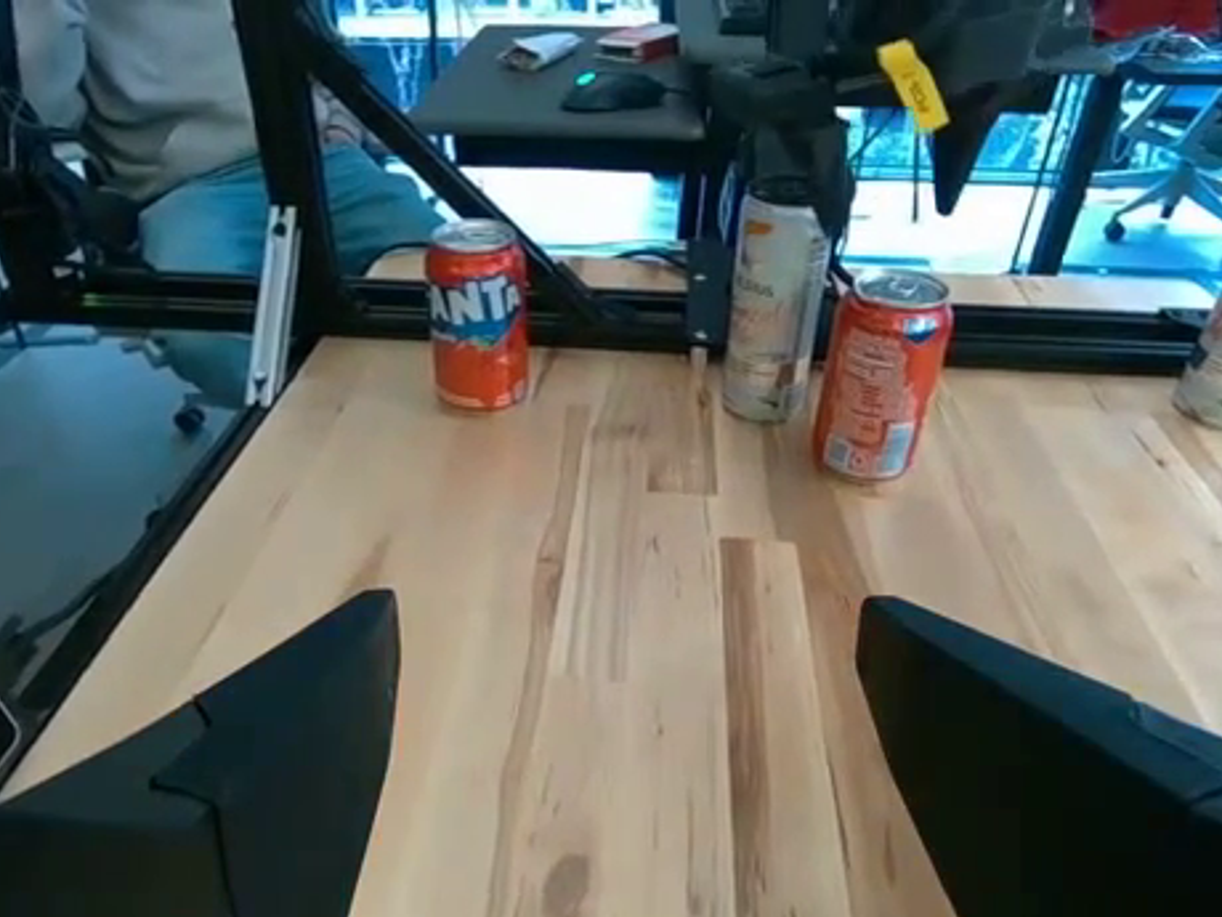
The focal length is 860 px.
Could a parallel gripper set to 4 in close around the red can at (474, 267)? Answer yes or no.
yes
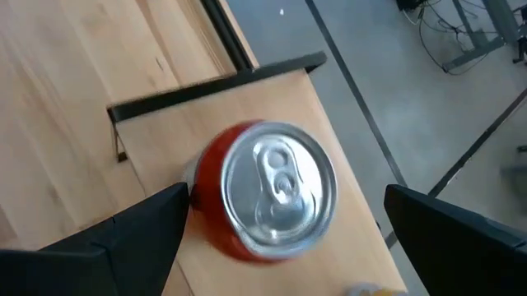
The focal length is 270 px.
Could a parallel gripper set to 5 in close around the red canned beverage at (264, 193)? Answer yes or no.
yes
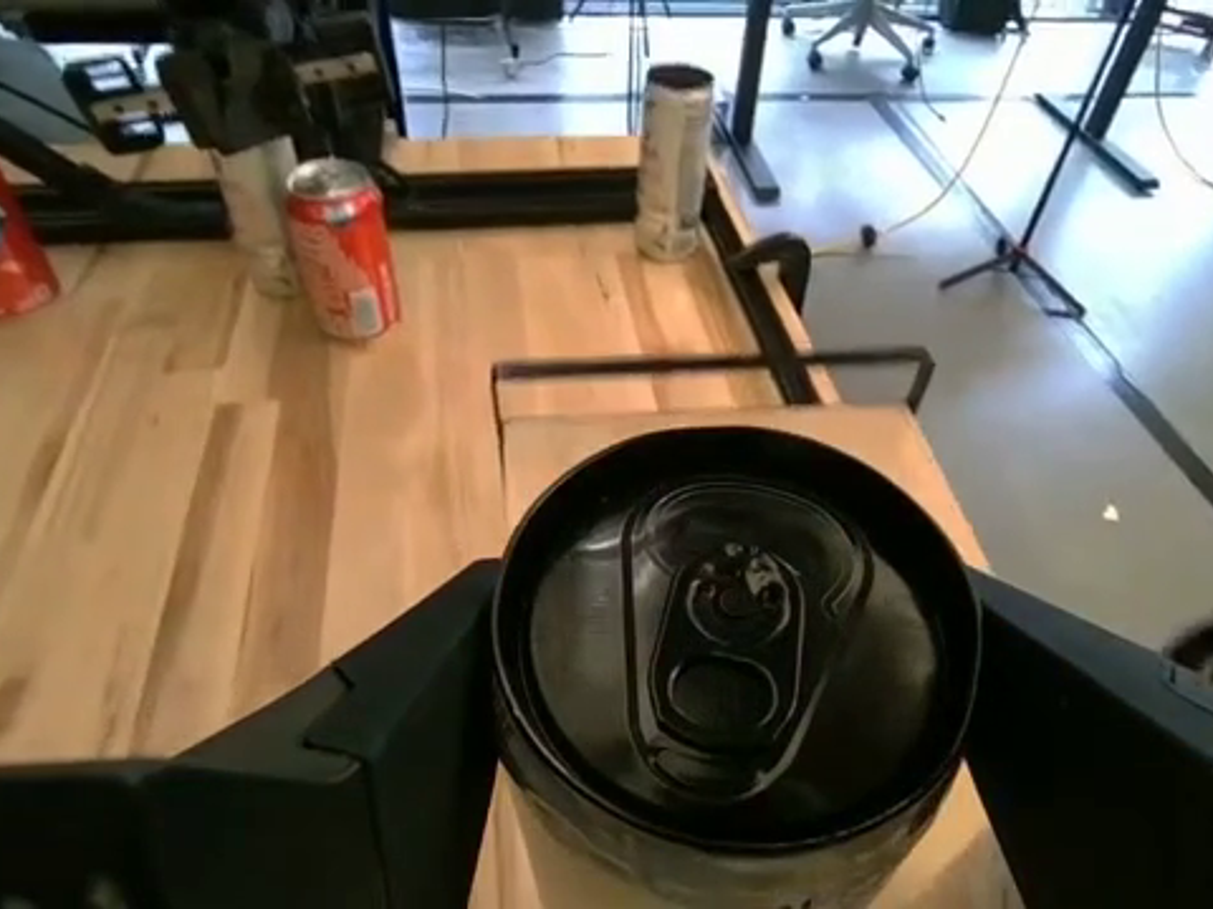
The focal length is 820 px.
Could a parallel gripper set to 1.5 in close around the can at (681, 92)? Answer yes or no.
no
